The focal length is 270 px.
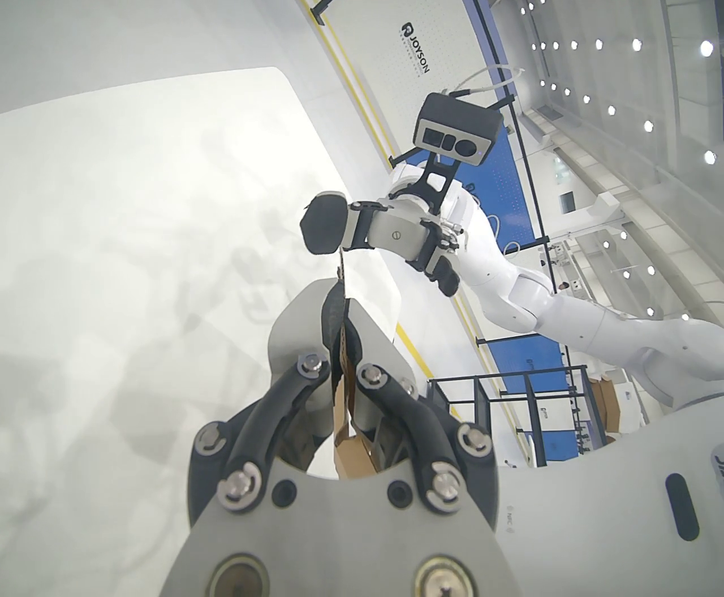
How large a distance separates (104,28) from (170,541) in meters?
1.439

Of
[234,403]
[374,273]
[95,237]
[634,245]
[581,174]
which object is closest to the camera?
[95,237]

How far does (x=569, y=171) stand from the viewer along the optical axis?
15.834 ft

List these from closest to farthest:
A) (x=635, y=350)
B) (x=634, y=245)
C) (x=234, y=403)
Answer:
(x=234, y=403) < (x=635, y=350) < (x=634, y=245)

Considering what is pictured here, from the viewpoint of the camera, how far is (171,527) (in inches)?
8.40

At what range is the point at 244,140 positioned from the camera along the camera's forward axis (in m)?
0.382

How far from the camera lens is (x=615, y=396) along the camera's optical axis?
4.577ft

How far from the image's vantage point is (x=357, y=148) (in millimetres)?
2229

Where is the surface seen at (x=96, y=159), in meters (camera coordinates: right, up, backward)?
(-0.222, 0.128, -0.225)

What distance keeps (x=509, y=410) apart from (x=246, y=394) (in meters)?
4.276

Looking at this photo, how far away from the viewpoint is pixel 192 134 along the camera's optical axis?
1.022 feet

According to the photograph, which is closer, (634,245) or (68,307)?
(68,307)

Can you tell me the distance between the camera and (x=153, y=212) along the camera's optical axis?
0.259m

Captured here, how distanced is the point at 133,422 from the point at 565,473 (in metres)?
0.561

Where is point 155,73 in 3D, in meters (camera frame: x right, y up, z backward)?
(-0.703, 0.849, -0.922)

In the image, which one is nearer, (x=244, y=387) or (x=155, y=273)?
(x=155, y=273)

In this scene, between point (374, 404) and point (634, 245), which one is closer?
point (374, 404)

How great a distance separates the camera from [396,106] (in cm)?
241.0

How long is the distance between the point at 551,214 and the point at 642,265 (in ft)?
5.530

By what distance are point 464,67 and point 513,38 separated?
415.6cm

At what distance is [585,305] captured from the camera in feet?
1.423

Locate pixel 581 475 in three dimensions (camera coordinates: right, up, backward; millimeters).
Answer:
(338, -247, -360)

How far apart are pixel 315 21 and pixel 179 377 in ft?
10.292
